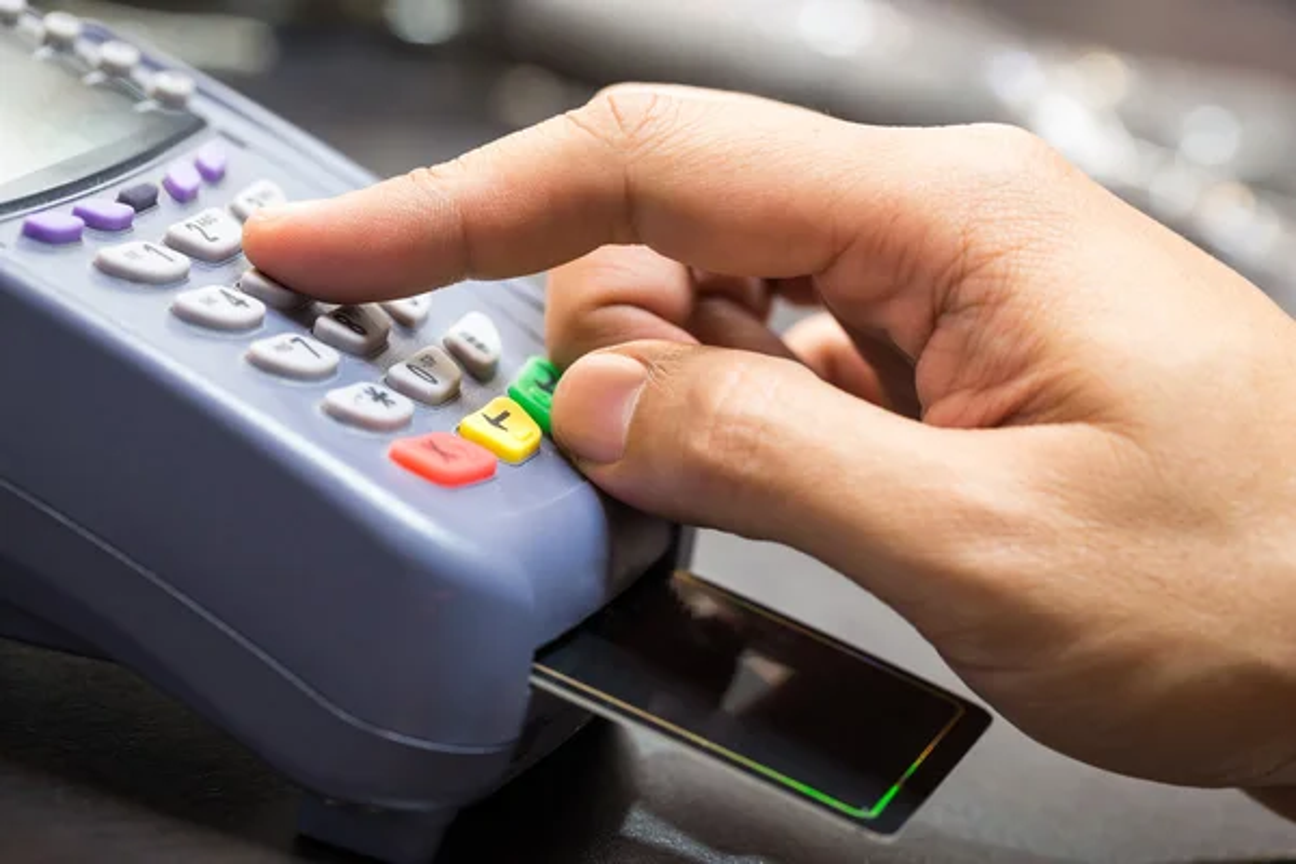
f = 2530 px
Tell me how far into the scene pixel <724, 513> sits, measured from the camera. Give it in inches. 13.6in.
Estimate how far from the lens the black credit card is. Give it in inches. 13.7in.
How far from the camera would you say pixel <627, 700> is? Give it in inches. 13.3in.
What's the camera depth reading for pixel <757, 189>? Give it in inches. 14.1in.
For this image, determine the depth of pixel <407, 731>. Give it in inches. 12.8in.
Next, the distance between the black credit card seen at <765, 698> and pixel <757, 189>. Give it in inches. 2.8in.
